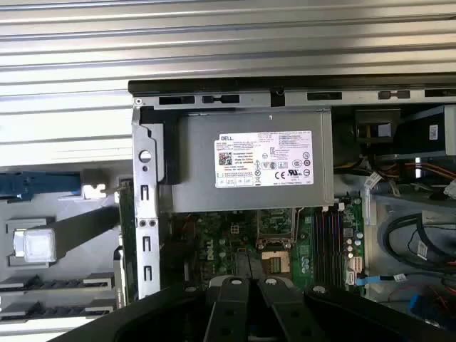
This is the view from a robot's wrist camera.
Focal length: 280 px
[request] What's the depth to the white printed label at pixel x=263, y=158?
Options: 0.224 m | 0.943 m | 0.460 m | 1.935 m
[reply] 0.224 m
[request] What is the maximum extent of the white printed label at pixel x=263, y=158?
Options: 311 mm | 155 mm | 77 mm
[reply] 77 mm
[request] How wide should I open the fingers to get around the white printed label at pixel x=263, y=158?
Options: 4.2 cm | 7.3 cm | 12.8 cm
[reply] 4.2 cm
